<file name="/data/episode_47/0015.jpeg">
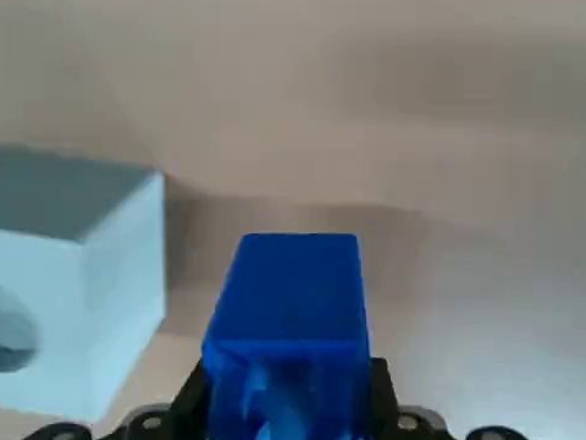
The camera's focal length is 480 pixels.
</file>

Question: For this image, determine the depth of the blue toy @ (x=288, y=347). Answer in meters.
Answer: 0.124 m

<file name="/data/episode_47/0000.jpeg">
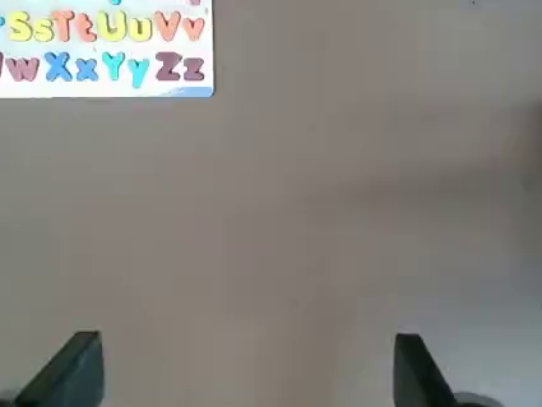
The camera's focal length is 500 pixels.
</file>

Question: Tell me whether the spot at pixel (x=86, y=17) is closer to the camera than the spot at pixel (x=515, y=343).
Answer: yep

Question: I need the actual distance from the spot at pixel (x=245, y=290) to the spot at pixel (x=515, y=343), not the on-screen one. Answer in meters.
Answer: 0.367 m

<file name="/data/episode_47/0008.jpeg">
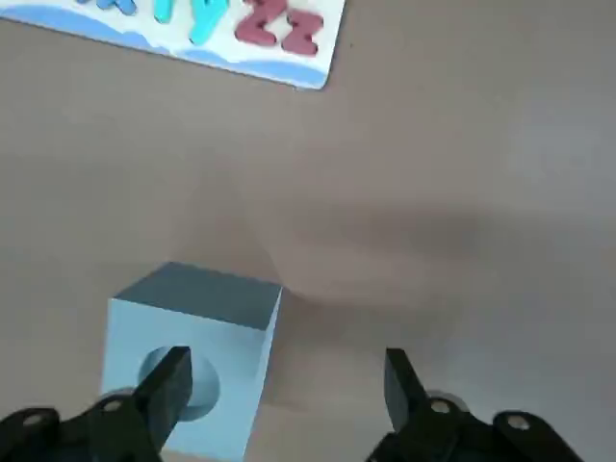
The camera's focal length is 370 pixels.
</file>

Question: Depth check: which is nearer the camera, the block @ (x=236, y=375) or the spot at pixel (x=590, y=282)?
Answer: the block @ (x=236, y=375)

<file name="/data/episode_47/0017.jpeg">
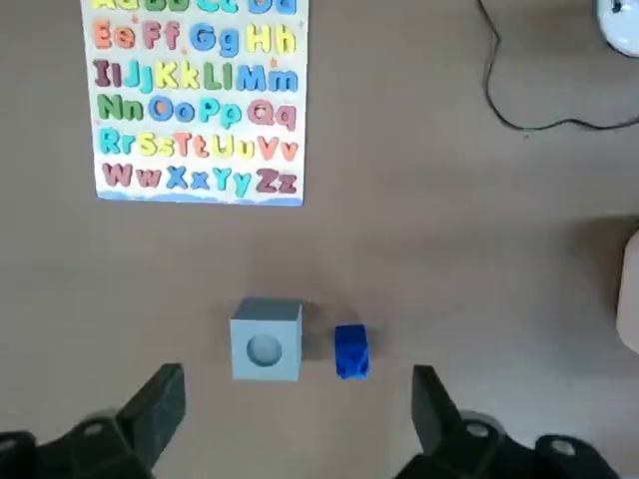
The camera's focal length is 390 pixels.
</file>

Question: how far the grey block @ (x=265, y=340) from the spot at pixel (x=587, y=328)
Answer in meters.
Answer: 0.484 m

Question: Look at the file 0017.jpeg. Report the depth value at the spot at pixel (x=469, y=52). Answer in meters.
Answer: 0.505 m

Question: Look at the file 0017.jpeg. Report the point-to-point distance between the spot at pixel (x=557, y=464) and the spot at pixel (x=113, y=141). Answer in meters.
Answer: 0.607 m

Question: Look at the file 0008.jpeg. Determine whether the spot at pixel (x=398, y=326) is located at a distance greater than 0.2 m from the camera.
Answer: yep

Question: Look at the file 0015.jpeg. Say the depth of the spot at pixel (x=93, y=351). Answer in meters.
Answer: 0.201 m

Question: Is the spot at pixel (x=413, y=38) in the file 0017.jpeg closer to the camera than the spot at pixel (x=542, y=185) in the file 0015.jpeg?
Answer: nope

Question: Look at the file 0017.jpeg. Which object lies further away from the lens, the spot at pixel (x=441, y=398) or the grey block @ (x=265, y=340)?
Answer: the grey block @ (x=265, y=340)

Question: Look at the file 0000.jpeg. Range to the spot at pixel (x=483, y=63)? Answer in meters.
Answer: 0.571 m

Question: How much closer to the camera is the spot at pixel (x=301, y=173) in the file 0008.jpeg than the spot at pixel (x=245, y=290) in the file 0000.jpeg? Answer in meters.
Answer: 0.376 m

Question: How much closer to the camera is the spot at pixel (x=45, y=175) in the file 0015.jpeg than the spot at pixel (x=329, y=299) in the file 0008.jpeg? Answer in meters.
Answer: 0.050 m

